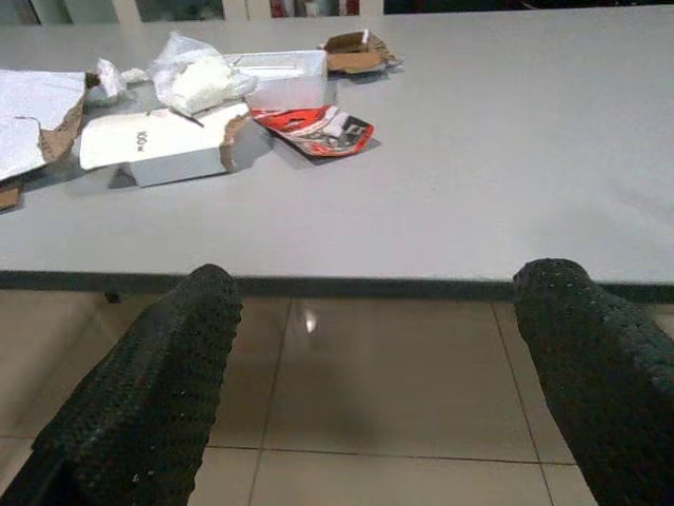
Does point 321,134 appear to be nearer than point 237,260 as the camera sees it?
No

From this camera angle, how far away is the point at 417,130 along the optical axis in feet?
1.187

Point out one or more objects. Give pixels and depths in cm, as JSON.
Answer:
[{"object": "white box", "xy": [159, 149], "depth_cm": 29.9}]

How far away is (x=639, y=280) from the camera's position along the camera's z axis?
0.214 m

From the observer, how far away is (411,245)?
0.807ft

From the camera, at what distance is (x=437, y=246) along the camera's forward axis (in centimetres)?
24.4

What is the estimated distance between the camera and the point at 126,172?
302 millimetres

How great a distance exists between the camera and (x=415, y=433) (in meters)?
0.884

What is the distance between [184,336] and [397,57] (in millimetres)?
543

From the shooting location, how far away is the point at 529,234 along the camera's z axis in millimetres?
247

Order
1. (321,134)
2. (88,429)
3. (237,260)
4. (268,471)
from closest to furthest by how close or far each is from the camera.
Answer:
(88,429)
(237,260)
(321,134)
(268,471)

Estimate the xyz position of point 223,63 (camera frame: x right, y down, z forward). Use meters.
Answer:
(-0.087, -0.144, 0.321)

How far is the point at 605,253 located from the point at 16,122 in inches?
16.32

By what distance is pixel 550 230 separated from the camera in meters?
0.250

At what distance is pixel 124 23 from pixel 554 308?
37.33 inches

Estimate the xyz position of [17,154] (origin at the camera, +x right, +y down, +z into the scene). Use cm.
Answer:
(-23.2, -7.2, 30.5)

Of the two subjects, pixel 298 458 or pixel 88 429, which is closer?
pixel 88 429

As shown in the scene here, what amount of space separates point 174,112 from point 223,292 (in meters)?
0.277
